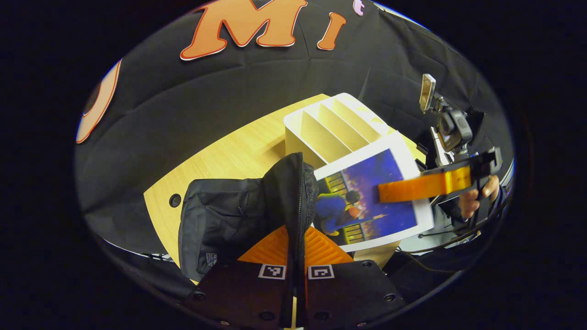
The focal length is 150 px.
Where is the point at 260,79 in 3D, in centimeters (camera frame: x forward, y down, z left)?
(41.6, -34.7, 11.2)

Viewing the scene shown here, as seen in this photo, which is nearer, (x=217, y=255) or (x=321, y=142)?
(x=217, y=255)

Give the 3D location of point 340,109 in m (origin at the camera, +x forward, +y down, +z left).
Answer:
(0.477, -0.241, -0.174)

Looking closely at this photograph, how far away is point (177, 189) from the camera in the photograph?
1.349ft

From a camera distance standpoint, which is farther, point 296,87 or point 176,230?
point 296,87

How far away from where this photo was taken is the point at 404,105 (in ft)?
2.467

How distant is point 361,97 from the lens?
97.3 cm

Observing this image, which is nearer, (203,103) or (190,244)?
(190,244)

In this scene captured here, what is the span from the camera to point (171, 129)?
12.73 inches

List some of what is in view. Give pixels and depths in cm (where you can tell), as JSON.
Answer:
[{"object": "blue picture cover", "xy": [362, 206]}, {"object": "cream bookshelf", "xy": [329, 123], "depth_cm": 44.7}, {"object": "wooden table", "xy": [229, 156], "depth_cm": 50.2}, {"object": "black schoolbag", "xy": [220, 215], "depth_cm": 29.9}]

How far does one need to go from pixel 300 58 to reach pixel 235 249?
71.3 centimetres

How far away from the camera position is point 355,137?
41.0cm

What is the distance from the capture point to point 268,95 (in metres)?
0.518

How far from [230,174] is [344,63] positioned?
0.869 metres

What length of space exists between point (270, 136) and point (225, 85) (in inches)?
11.15

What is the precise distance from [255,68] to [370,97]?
960 millimetres

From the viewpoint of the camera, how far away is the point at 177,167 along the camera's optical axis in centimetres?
45.8

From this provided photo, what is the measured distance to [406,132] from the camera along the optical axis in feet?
2.958
